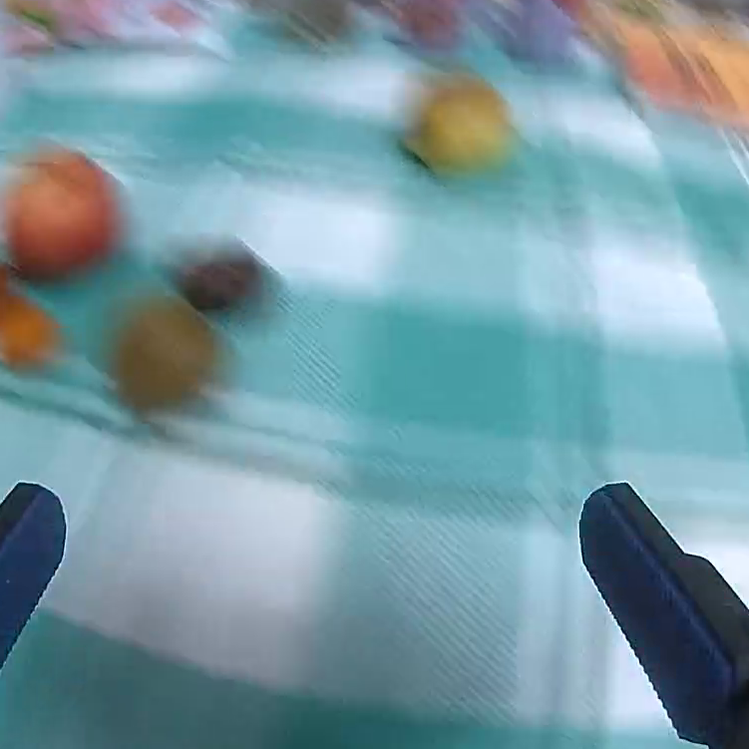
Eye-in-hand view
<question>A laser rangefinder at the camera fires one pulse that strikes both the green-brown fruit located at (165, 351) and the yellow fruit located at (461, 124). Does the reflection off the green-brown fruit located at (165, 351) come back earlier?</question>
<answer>yes</answer>
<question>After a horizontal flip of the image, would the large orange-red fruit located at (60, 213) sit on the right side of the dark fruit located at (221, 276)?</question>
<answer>yes</answer>
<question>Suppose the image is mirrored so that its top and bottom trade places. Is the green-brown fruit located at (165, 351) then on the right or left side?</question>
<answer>left</answer>
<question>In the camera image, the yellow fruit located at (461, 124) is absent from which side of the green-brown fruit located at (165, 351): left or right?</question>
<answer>left</answer>
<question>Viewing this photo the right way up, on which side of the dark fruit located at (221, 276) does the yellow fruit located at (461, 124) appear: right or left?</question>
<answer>right</answer>
